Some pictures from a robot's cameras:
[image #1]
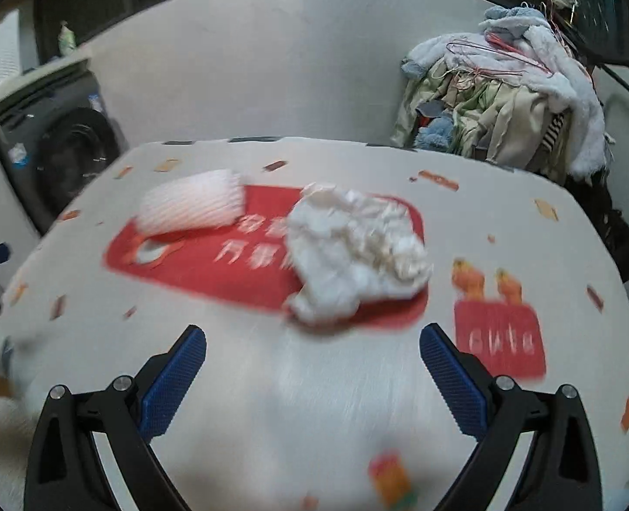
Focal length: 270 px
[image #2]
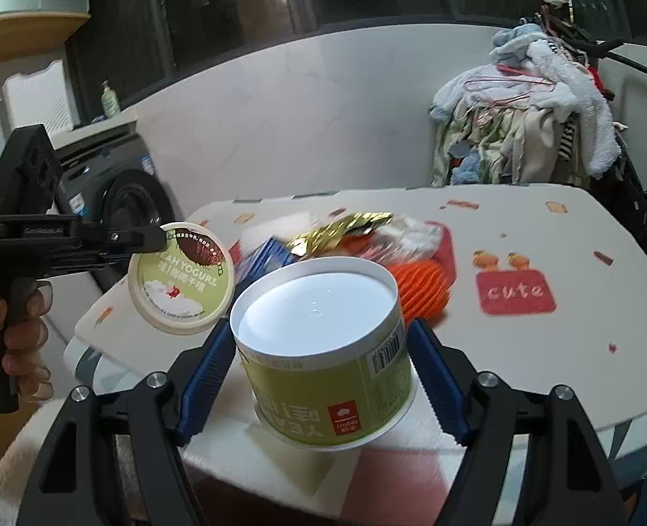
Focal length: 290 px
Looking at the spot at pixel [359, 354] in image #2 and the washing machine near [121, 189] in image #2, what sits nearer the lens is the spot at pixel [359, 354] in image #2.
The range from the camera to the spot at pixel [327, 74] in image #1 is 876 mm.
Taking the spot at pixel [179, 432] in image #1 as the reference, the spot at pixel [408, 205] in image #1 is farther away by 156 mm.
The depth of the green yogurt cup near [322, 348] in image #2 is 88 mm.
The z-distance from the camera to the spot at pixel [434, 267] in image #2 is 267 mm.
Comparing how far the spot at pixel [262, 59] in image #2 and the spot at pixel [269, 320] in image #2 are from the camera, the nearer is the spot at pixel [269, 320] in image #2.
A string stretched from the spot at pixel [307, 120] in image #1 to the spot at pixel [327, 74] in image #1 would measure 220 mm.
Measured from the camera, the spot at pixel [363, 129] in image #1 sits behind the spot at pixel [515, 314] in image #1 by 863 mm.
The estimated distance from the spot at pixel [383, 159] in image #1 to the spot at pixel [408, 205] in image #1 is 117 mm.
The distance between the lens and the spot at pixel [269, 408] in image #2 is 104 mm.
